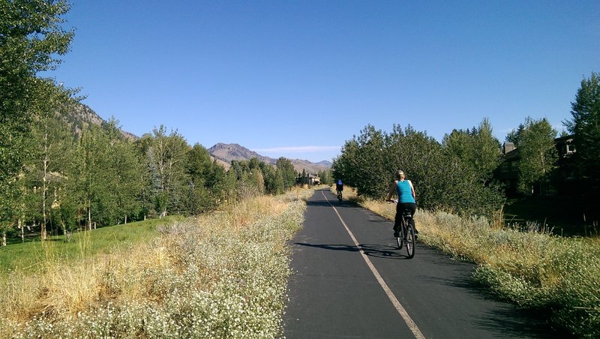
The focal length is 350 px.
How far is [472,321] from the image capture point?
4895mm

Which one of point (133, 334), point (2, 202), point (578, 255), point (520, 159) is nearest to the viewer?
point (133, 334)

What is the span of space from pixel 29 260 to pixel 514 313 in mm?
10817

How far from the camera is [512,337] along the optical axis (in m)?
4.39

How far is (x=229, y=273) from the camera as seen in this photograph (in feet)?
19.9

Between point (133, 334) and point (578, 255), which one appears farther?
point (578, 255)

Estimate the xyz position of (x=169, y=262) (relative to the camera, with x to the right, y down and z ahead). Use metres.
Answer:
(-2.57, 1.85, 6.95)

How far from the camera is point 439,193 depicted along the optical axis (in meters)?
21.0

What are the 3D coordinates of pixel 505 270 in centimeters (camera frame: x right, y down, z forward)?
(408, 200, 696)

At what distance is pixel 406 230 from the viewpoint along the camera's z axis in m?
9.42

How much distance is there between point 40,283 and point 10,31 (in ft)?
34.1

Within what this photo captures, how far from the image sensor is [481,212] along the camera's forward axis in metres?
20.0

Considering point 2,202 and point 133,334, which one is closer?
point 133,334

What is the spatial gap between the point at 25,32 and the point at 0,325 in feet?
40.6

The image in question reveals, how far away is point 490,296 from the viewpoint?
5.99 metres

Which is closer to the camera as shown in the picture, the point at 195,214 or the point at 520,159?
the point at 195,214

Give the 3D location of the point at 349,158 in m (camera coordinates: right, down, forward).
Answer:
(5.84, -1.27, 41.16)

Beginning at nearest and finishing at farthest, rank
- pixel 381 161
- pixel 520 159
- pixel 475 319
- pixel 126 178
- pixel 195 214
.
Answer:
pixel 475 319 < pixel 195 214 < pixel 381 161 < pixel 126 178 < pixel 520 159

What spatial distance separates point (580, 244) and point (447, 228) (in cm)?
536

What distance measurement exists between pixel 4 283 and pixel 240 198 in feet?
40.2

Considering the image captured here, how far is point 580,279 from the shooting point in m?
4.94

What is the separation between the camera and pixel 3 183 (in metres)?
12.3

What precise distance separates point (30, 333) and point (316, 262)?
235 inches
